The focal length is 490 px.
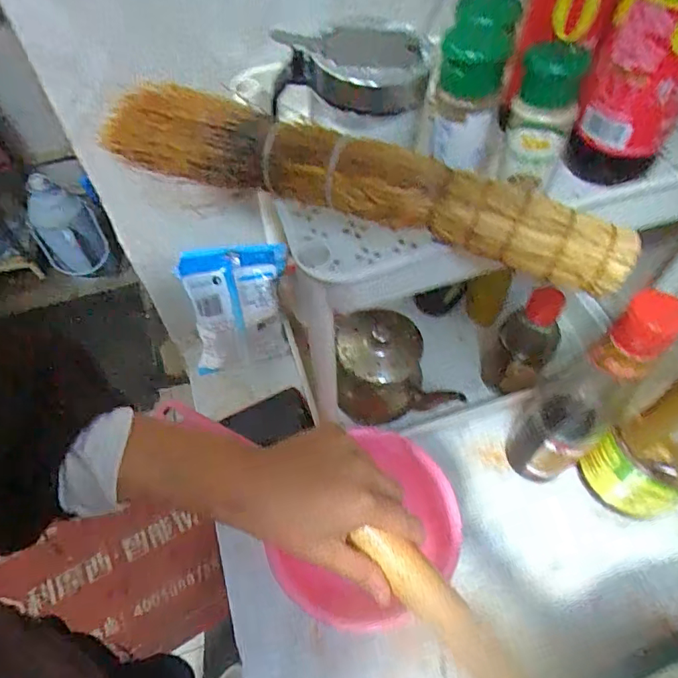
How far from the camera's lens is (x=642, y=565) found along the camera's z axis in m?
0.463

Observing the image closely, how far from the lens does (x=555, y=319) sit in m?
0.463

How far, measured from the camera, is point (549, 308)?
1.493 feet

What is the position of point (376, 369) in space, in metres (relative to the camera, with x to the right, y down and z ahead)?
(0.035, 0.029, 0.463)

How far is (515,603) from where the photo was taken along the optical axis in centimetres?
46.1

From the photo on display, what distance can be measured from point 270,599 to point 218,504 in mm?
204

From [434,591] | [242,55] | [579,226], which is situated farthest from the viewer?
[242,55]

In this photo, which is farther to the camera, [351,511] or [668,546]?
[668,546]

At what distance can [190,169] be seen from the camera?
30.1 cm

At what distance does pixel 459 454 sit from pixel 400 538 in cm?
24.4

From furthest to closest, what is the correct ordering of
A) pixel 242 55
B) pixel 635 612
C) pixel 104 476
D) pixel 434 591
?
pixel 635 612, pixel 242 55, pixel 434 591, pixel 104 476

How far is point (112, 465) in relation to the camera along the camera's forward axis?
282mm

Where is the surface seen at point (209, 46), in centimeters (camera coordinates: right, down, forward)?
(-9.1, -20.5, 34.6)

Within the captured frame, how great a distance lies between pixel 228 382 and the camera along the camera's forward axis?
0.602 meters

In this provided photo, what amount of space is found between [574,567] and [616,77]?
426 millimetres

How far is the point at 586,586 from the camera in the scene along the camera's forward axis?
0.462 metres

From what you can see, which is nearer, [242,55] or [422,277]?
[422,277]

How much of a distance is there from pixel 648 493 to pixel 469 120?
356mm

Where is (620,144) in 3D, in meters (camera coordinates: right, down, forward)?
(0.190, -0.132, 0.333)

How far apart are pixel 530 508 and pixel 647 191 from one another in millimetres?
340

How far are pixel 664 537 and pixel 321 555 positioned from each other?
1.218 feet

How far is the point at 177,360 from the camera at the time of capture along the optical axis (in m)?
0.619

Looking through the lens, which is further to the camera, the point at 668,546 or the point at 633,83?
the point at 668,546
